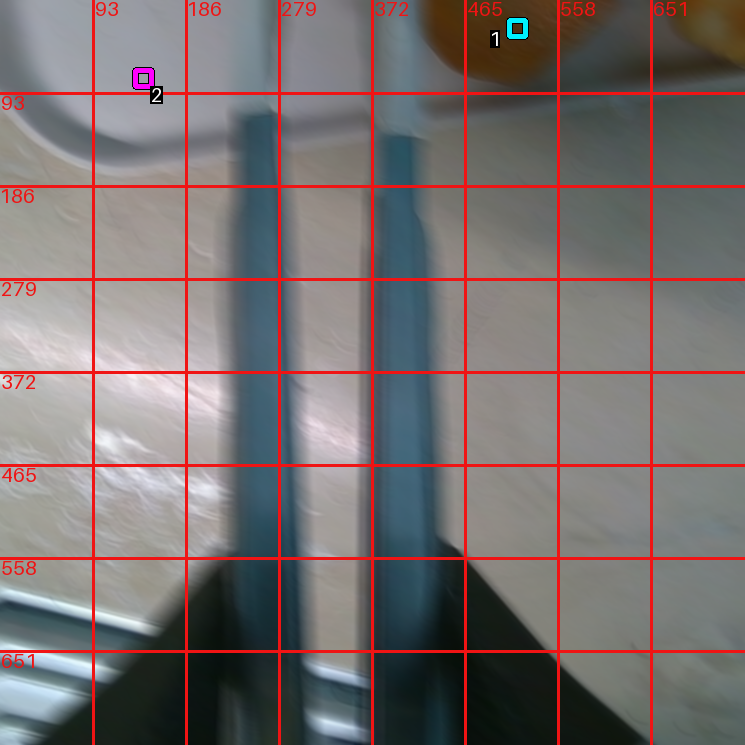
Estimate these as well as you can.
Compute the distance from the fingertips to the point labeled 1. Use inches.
about 5.4 inches

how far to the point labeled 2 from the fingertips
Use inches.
about 6.0 inches

